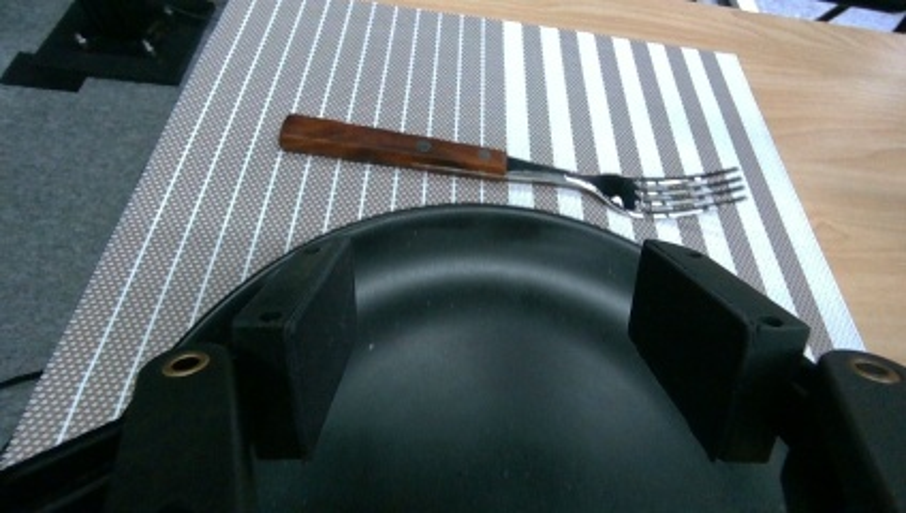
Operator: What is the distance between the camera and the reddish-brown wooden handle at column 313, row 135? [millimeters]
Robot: About 198 mm
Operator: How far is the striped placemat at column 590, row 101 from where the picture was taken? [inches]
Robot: About 9.7 in
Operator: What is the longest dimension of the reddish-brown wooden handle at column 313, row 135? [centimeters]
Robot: About 9.7 cm
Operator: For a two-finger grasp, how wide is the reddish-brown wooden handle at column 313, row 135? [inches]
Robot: About 0.6 in
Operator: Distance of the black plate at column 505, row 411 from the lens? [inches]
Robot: About 6.0 in
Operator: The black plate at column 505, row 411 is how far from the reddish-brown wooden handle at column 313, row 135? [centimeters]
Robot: About 13.6 cm
